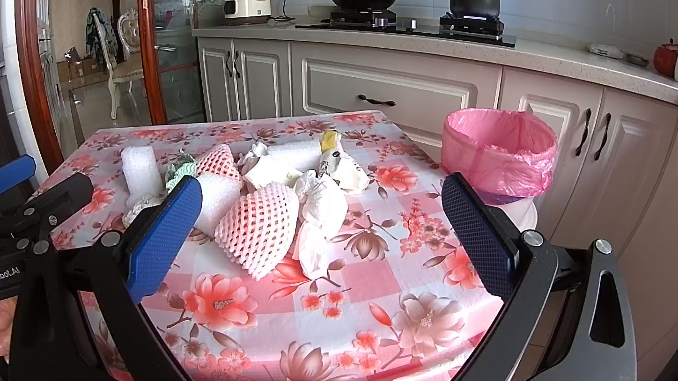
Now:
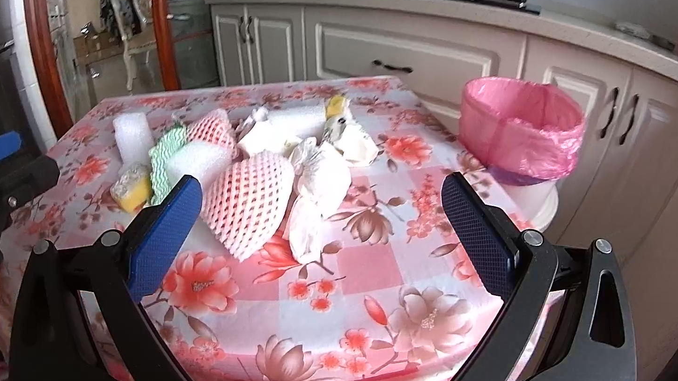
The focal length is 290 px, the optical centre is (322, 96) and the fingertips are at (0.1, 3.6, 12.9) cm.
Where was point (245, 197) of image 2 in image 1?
[261, 223]
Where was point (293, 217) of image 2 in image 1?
[302, 240]
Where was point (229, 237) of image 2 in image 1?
[247, 259]
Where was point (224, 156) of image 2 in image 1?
[235, 188]
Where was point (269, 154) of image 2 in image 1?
[277, 185]
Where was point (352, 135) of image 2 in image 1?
[346, 167]
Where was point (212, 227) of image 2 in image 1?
[231, 250]
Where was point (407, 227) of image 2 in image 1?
[400, 244]
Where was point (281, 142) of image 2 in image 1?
[284, 175]
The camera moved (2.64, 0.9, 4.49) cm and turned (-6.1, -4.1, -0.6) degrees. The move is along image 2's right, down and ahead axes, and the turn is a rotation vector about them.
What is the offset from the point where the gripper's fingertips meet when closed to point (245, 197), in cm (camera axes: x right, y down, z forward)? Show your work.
Match in image 1: (261, 223)
Lens distortion: small
Corrected for the turn = (261, 223) rotated by (6.1, 4.1, 0.6) degrees = (283, 186)
Disparity in x = 283 - 245 = 38 px
Pixels from centre = 283 - 322 = -39 px
Depth = (focal length * move right - pixels from centre * move ahead) / disparity = (290 * 2.64 - (-39) * 4.49) / 38 = (765.6 - (-175.11)) / 38 = 940.71 / 38 = 24.8 cm
Right of the camera ~ -7.1 cm
Down from the camera ~ 9.3 cm
From the fingertips = (right, down, depth) - fingertips = (-7.1, 9.3, 24.8) - (0.1, 3.6, 12.9) = (-7.2, 5.7, 11.9) cm
Between the fingers? no
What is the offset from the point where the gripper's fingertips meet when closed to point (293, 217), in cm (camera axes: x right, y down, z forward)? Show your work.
Match in image 1: (302, 240)
Lens distortion: small
Corrected for the turn = (302, 240) rotated by (6.1, 4.1, 0.6) degrees = (322, 203)
Disparity in x = 322 - 293 = 29 px
Pixels from centre = 322 - 322 = 0 px
Depth = (focal length * move right - pixels from centre * move ahead) / disparity = (290 * 2.64 - 0 * 4.49) / 29 = (765.6 - 0) / 29 = 765.6 / 29 = 26.4 cm
Right of the camera ~ -2.8 cm
Down from the camera ~ 11.8 cm
From the fingertips = (right, down, depth) - fingertips = (-2.8, 11.8, 26.4) - (0.1, 3.6, 12.9) = (-2.9, 8.2, 13.5) cm
Between the fingers? no
